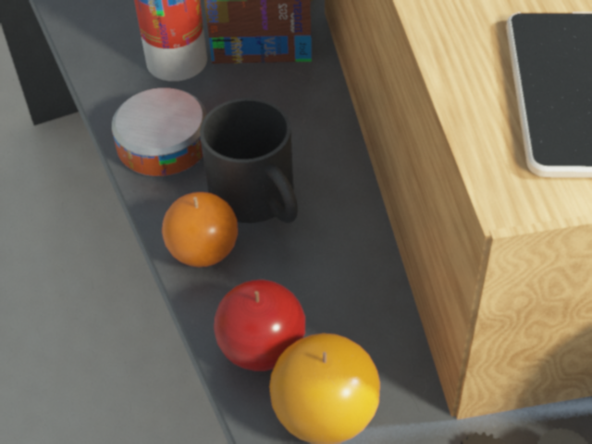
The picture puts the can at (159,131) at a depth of 86.3 cm.
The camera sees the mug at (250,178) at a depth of 79.6 cm.
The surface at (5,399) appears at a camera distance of 157.6 cm.
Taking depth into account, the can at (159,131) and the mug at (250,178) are 11.5 cm apart.
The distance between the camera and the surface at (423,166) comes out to 68.4 cm.
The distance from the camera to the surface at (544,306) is 61.9 cm.
